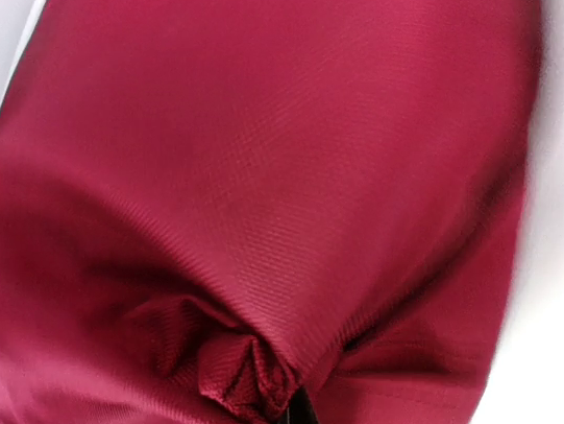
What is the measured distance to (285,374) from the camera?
8.8 cm

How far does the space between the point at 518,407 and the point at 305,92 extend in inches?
7.40

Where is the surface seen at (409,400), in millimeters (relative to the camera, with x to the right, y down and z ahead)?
(58, 85, 141)

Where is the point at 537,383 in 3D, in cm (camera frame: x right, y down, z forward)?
(13.2, 8.9, 13.9)

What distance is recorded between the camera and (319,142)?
0.373 feet

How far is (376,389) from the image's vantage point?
141mm

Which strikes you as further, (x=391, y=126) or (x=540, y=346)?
(x=540, y=346)

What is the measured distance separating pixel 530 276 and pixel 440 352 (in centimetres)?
5.9

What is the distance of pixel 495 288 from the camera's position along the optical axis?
13.8cm

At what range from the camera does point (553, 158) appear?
0.451ft

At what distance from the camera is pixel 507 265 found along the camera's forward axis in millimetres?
138

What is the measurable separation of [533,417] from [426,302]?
0.347ft

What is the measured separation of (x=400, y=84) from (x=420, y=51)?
18 mm

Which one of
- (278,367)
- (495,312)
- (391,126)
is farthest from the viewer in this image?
(495,312)

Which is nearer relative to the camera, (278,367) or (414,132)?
(278,367)

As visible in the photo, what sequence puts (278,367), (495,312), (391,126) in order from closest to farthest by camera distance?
(278,367) → (391,126) → (495,312)

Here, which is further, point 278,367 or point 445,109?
point 445,109

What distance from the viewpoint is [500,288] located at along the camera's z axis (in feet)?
0.453

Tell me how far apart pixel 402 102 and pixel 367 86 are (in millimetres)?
14

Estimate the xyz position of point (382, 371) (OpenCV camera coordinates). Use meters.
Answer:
(0.044, 0.069, 0.141)

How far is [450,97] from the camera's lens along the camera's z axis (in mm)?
124

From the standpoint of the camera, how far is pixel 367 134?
0.115 meters

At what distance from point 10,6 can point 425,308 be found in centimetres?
70.0
